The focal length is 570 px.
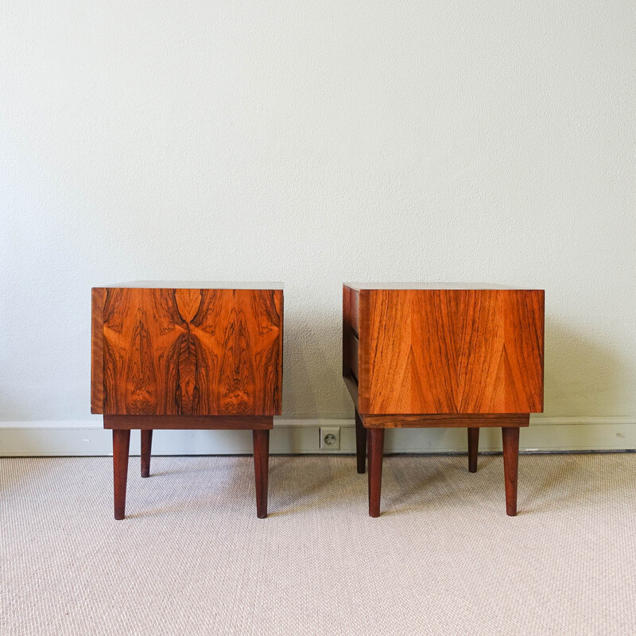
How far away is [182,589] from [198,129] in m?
1.26

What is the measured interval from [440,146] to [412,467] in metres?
0.97

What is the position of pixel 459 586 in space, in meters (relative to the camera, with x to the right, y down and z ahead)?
(0.26, 0.50, 1.06)

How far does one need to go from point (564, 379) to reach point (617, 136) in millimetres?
770

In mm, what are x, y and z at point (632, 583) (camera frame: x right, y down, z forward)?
(597, 505, 1082)

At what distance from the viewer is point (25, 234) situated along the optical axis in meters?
1.72

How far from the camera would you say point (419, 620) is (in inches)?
37.8

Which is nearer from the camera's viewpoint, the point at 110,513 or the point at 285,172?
the point at 110,513

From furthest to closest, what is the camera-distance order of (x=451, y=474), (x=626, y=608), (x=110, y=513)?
1. (x=451, y=474)
2. (x=110, y=513)
3. (x=626, y=608)

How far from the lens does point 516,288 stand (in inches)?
51.3

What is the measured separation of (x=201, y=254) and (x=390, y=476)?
34.2 inches

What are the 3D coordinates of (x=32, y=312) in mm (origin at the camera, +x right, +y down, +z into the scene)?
(-875, -18, 1749)

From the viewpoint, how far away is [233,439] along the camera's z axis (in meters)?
1.79

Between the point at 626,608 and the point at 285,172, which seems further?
the point at 285,172

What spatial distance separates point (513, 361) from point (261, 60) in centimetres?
114

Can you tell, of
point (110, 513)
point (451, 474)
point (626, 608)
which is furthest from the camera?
point (451, 474)

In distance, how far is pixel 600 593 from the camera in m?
1.05

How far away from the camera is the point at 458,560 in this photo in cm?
116

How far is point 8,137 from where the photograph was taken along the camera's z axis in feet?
5.56

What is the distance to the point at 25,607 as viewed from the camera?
99 cm

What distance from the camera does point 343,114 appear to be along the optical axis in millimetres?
1720

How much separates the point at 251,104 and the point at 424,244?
672mm

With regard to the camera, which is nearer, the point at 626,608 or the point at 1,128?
the point at 626,608
